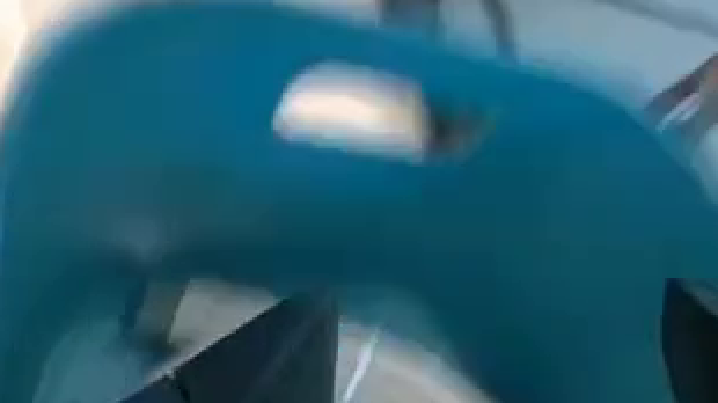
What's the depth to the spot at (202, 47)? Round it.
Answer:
14 cm
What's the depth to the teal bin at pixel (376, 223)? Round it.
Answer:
22 cm
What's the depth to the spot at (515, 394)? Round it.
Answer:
25 cm
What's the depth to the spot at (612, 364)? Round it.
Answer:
23 cm
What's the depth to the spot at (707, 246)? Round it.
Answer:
20 cm
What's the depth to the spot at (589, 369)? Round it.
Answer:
23 cm
